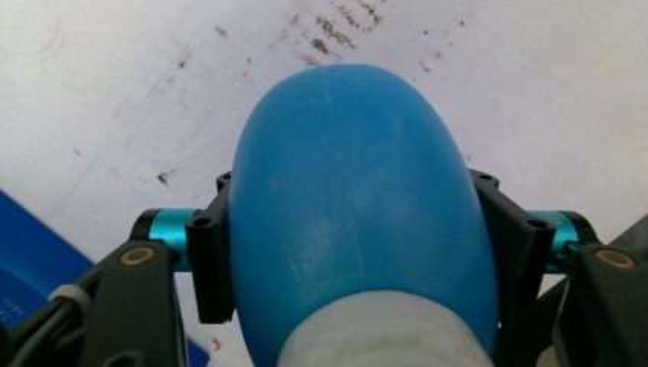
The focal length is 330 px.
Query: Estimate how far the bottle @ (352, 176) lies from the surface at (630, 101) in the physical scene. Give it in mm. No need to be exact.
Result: About 238 millimetres
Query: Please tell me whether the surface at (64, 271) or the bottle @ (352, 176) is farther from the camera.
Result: The surface at (64, 271)
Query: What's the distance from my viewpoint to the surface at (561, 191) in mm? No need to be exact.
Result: About 225 millimetres
